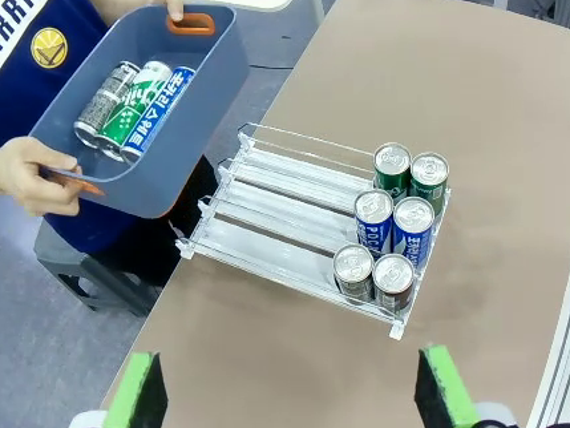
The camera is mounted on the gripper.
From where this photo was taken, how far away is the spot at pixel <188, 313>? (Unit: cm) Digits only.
73.4

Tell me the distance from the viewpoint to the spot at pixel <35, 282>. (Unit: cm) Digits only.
187.5

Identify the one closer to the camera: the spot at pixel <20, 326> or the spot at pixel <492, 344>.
spot at pixel <492, 344>

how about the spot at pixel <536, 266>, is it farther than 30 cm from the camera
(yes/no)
yes

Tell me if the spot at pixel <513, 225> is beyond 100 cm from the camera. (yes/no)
no

